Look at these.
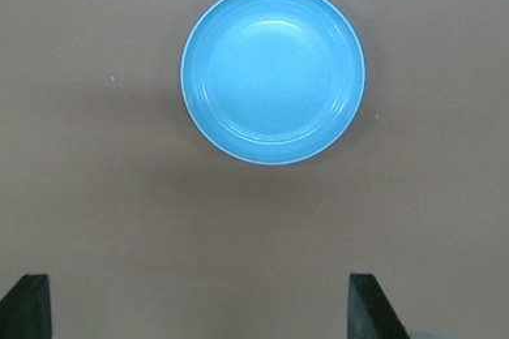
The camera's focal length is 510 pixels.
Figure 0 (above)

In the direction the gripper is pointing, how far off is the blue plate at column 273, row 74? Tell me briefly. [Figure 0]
Looks like 40.2 cm.
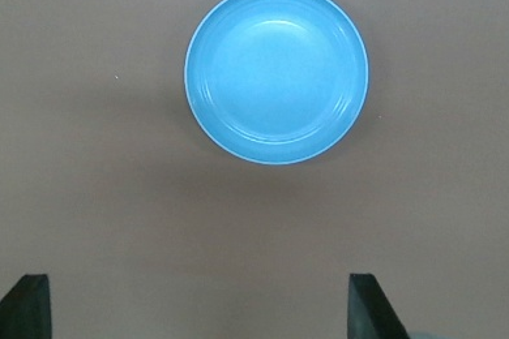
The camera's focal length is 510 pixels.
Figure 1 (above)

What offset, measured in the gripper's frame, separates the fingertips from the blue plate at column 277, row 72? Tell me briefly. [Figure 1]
Move the gripper 5.9 cm to the right, 5.2 cm up and 40.3 cm forward.
